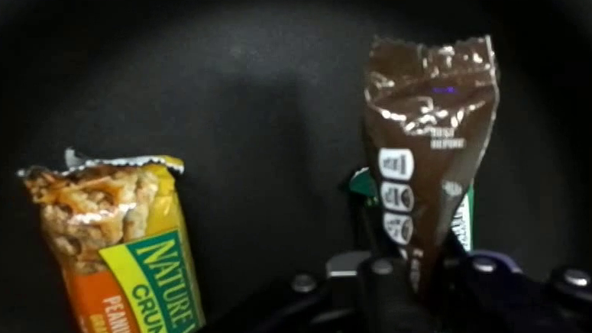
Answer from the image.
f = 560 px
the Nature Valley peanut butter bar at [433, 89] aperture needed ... 2.6 centimeters.
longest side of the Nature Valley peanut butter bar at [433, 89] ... 5.5 centimeters.
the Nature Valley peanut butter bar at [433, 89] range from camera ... 12.9 centimeters.
